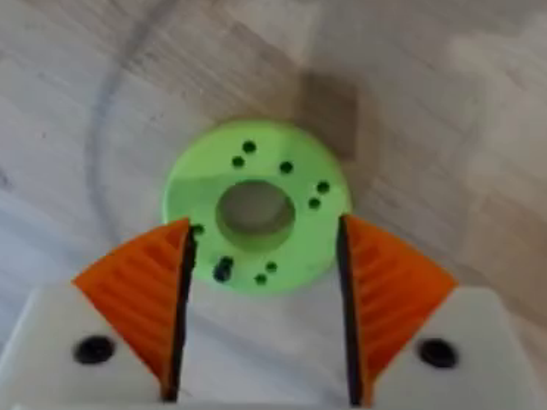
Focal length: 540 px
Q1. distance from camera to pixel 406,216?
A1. I'd say 26.6 centimetres.

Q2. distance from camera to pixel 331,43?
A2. I'd say 23.6 centimetres.

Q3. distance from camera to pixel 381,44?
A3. I'd say 23.5 centimetres.

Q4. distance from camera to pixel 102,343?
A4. I'd say 14.3 centimetres.

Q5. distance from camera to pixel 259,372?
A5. I'd say 30.8 centimetres.

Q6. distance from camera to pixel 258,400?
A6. I'd say 31.7 centimetres.

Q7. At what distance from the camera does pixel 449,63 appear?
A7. It's 23.7 centimetres away.

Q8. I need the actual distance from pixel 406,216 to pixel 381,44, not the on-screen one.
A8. It comes to 8.3 centimetres.

